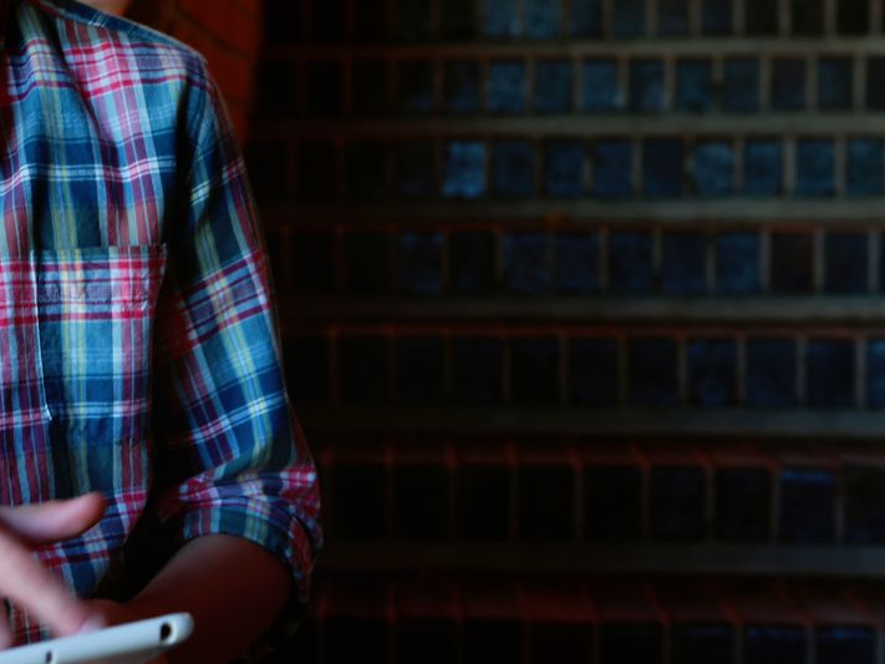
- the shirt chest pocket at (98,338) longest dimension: 110mm
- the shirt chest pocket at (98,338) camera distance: 1151mm
